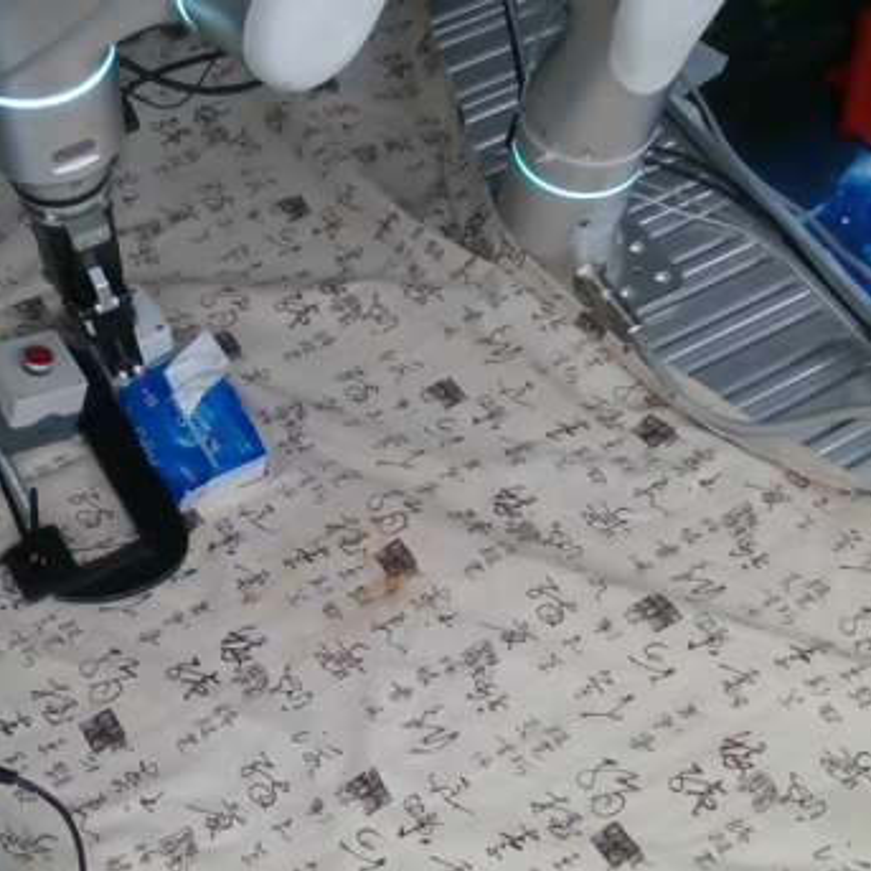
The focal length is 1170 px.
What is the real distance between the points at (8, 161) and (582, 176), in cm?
56.0
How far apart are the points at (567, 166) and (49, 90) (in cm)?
55.0
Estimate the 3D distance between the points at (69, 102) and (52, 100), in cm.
1.3
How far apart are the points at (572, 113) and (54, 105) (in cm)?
50.5
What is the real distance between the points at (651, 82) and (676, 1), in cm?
9.4
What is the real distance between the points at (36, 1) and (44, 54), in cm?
3.7
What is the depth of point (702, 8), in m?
0.926
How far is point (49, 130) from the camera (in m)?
0.721
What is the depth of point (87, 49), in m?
0.689
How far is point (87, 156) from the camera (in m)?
0.754
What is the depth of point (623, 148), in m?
1.047
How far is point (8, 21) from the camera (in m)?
0.645
